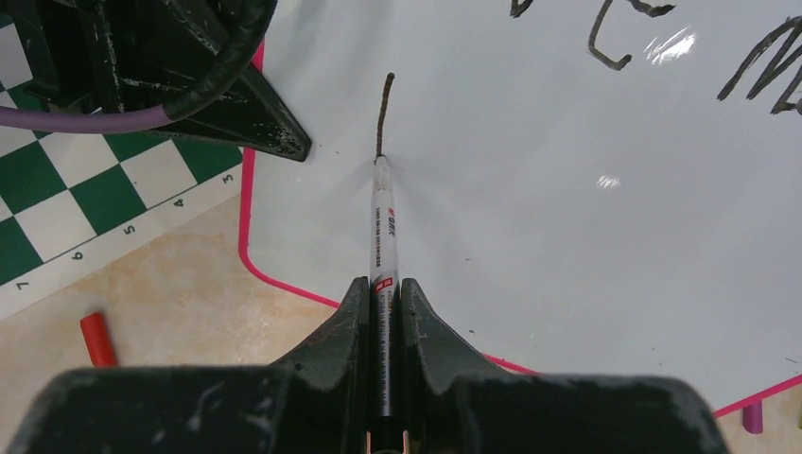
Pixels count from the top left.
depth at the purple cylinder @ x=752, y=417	343 millimeters
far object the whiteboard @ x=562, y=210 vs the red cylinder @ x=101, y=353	the red cylinder
